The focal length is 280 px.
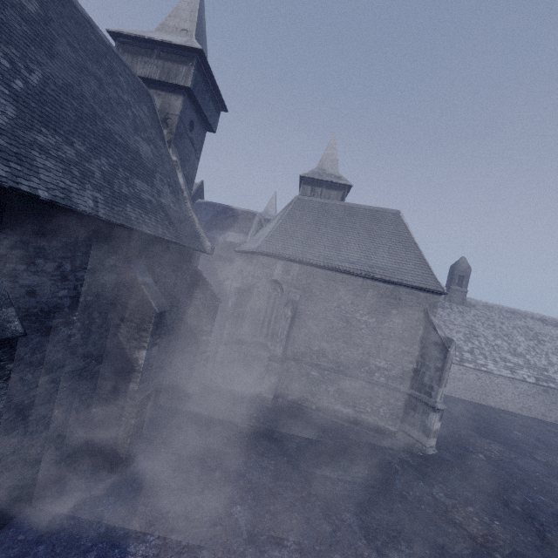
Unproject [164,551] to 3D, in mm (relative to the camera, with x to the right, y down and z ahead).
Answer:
(-2552, 6065, 6211)

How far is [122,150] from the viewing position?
27.8 feet

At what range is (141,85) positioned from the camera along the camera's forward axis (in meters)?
11.8

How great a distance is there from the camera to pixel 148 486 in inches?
307

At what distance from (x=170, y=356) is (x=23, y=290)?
304 inches

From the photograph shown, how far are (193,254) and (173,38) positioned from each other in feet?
31.9

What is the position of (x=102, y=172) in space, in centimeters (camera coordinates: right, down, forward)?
(-441, -267, 696)

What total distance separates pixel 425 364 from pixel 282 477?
27.6ft

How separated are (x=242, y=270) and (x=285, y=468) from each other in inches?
417

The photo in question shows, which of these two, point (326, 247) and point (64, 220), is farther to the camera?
point (326, 247)

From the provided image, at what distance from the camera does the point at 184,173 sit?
47.3ft

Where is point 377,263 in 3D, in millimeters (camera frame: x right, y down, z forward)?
(5287, -822, 15039)

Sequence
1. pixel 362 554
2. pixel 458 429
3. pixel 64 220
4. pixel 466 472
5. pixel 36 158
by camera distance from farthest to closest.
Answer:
1. pixel 458 429
2. pixel 466 472
3. pixel 362 554
4. pixel 64 220
5. pixel 36 158

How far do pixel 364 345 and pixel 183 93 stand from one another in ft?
48.9

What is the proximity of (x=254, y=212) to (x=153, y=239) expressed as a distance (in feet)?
55.2

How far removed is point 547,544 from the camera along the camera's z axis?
9172 mm

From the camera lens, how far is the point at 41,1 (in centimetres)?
682

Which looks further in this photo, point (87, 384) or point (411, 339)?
point (411, 339)

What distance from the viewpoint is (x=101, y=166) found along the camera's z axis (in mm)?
7090

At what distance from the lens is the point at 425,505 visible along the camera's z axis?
967cm

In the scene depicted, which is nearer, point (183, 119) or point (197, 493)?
point (197, 493)

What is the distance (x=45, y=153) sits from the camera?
5246mm

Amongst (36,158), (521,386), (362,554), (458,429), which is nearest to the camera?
(36,158)
